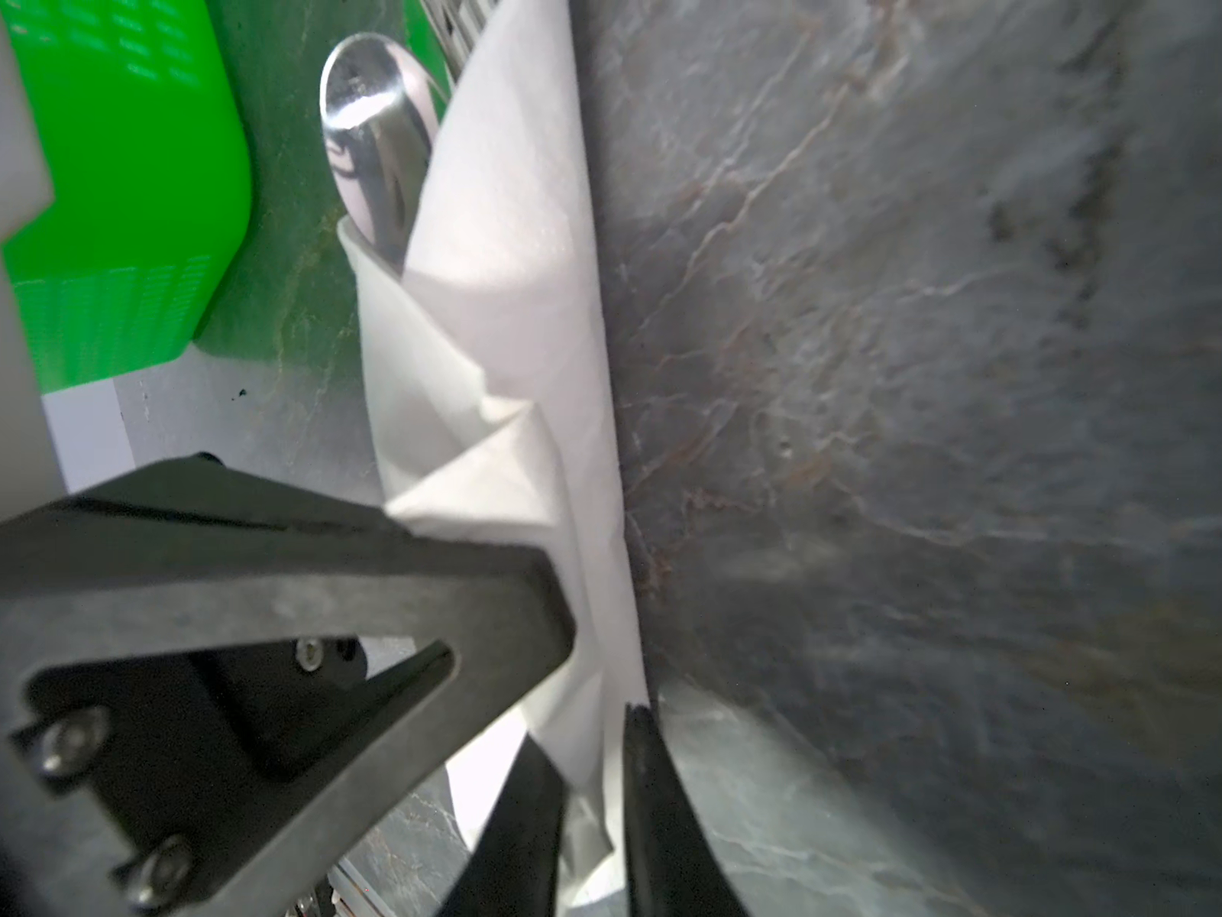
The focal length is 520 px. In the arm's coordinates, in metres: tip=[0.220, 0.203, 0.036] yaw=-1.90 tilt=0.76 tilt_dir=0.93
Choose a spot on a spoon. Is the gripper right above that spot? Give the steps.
Spoon: pixel (381, 100)
Where the gripper would land: (588, 733)
Gap right in the picture: about -0.057 m
Gap up in the picture: about 0.109 m
Picture right, in the arm's axes = (cos(yaw), sin(yaw)) = (cos(-1.90), sin(-1.90)) = (-0.323, -0.946)
Picture up, in the arm's axes = (-sin(yaw), cos(yaw)) = (0.946, -0.323)
Move = gap right * picture right + gap up * picture up = -0.057 * (-0.323, -0.946) + 0.109 * (0.946, -0.323) = (0.122, 0.019) m
Target = tip + move = (0.220, 0.203) + (0.122, 0.019) = (0.342, 0.222) m
Distance to move = sqrt(0.122^2 + 0.019^2) = 0.123 m
Lined up (within 0.02 m)? 0.123 >= 0.02, so no
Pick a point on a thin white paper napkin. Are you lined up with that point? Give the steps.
Thin white paper napkin: pixel (503, 208)
Where the gripper would land: (588, 733)
Gap right in the picture: about -0.018 m
Gap up in the picture: about 0.086 m
Picture right, in the arm's axes = (cos(yaw), sin(yaw)) = (cos(-1.90), sin(-1.90)) = (-0.323, -0.946)
Picture up, in the arm's axes = (-sin(yaw), cos(yaw)) = (0.946, -0.323)
Move = gap right * picture right + gap up * picture up = -0.018 * (-0.323, -0.946) + 0.086 * (0.946, -0.323) = (0.087, -0.011) m
Target = tip + move = (0.220, 0.203) + (0.087, -0.011) = (0.307, 0.192) m
Distance to move = sqrt(0.087^2 + (-0.011)^2) = 0.088 m
Lined up (within 0.02 m)? 0.088 >= 0.02, so no
